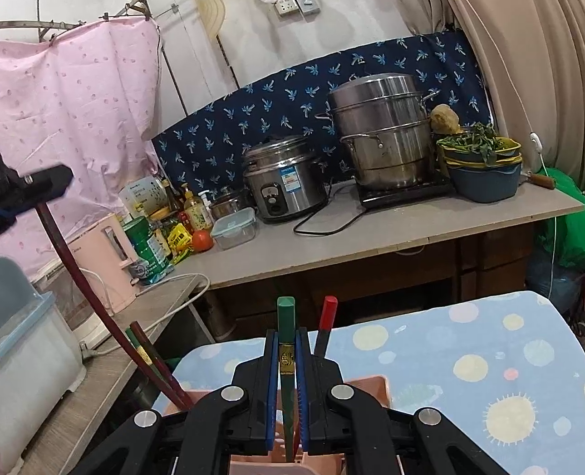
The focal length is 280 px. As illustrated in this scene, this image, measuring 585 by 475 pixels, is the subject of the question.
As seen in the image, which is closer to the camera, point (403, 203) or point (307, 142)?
point (403, 203)

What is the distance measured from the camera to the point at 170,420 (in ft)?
0.21

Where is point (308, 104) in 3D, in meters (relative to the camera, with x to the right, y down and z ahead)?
(0.063, -0.524, 1.012)

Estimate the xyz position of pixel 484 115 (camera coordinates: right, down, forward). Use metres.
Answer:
(0.698, -0.471, 0.786)

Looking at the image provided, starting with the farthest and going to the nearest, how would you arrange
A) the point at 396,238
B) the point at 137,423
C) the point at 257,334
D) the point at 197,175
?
the point at 197,175 > the point at 257,334 > the point at 396,238 > the point at 137,423

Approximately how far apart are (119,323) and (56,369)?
24.8 centimetres

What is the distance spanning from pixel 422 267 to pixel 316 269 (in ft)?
0.95

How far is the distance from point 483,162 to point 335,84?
649 mm

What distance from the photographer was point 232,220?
3.007 ft

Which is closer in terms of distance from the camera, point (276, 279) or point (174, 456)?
point (174, 456)

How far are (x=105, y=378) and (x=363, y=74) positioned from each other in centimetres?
120.6

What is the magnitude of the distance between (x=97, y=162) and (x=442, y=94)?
1333 mm

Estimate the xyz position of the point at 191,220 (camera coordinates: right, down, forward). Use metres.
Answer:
(-0.396, -0.071, 1.062)

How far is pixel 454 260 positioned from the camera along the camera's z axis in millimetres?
684

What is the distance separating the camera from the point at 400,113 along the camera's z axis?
25.90 inches

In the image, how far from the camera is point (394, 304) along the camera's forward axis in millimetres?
916

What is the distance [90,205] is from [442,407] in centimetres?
107.9

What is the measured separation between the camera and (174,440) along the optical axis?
0.06 metres

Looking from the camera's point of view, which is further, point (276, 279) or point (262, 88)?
point (262, 88)

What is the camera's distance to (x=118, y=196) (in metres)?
1.01

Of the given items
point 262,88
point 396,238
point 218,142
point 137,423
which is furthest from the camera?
point 218,142

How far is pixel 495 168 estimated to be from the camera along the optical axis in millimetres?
532

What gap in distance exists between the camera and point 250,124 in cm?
108.4
